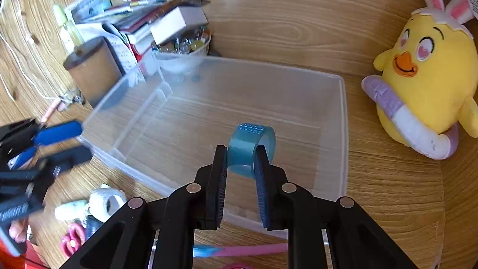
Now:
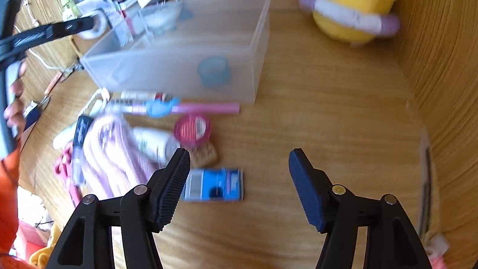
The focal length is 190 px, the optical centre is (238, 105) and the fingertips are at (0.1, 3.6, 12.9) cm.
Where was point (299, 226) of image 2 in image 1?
out of view
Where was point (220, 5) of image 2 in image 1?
[266, 70]
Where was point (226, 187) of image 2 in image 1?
out of view
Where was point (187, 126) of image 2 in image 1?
out of view
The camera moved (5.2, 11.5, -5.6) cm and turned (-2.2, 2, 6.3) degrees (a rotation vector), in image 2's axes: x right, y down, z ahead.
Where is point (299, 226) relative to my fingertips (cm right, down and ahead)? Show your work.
Match in image 1: out of view, so can't triangulate
Depth by eye ≈ 11.7 cm
Right of the camera ≈ 4.7 cm
Down from the camera ≈ 9.1 cm
Offset = (right, down, depth) - fingertips = (4.7, 9.1, 11.7) - (0.1, 3.6, 12.9) = (4.6, 5.5, -1.2) cm
Between the fingers? no
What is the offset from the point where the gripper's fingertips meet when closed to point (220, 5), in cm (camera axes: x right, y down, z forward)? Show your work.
Match in image 1: (266, 70)
Lens distortion: too large to triangulate
Depth by eye ≈ 26.8 cm
Right of the camera ≈ -2.8 cm
Down from the camera ≈ -15.8 cm
Offset = (right, down, depth) - fingertips = (-2.8, -15.8, 26.8) - (0.1, 3.6, 12.9) = (-2.9, -19.4, 13.9) cm
Between the fingers? no
